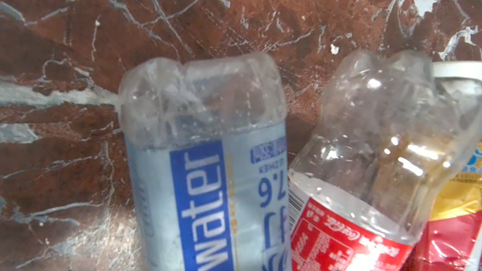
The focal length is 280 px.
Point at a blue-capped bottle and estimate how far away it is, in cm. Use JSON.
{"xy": [203, 113], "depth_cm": 7.8}
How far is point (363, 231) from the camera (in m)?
0.11
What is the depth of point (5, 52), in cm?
10.8
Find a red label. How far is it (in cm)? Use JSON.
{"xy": [334, 245], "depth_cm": 11.3}
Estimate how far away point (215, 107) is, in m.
0.08
